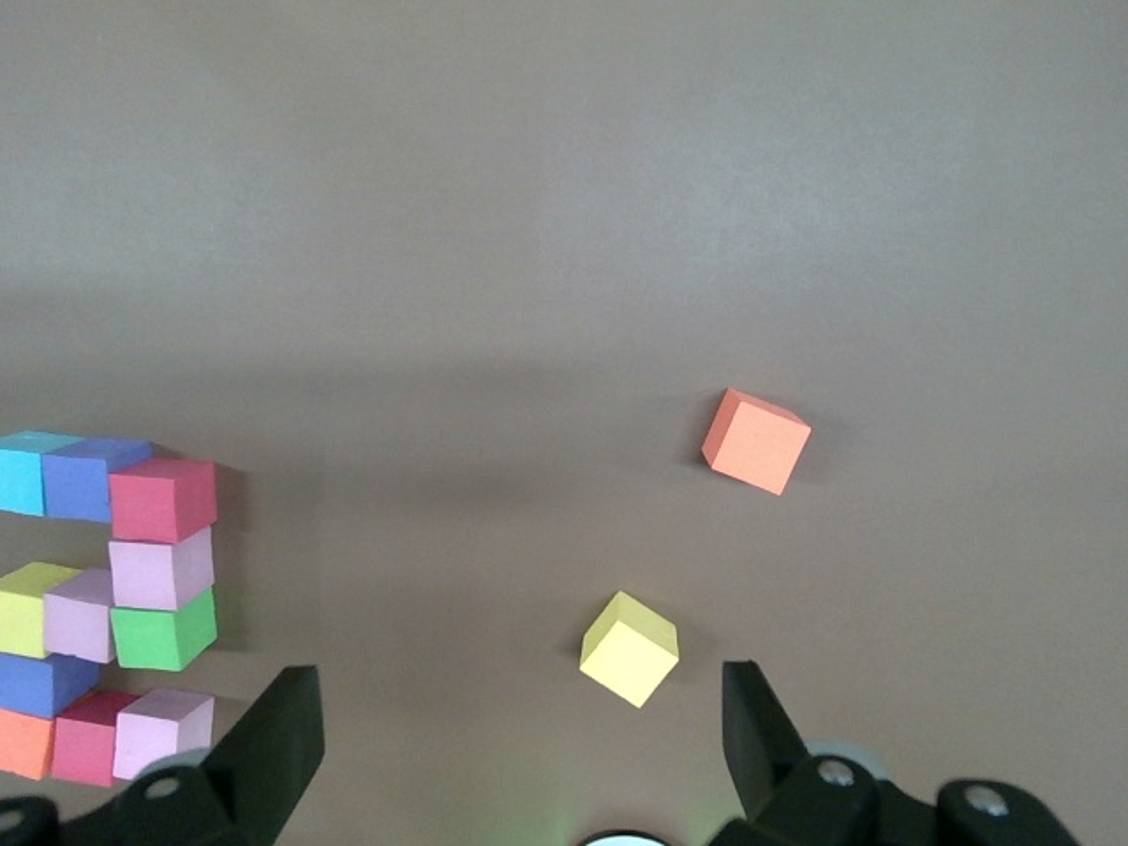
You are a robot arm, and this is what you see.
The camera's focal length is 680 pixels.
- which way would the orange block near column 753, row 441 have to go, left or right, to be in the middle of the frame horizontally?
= left
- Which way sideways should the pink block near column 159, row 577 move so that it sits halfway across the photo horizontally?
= right
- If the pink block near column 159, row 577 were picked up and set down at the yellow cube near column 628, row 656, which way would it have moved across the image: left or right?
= right
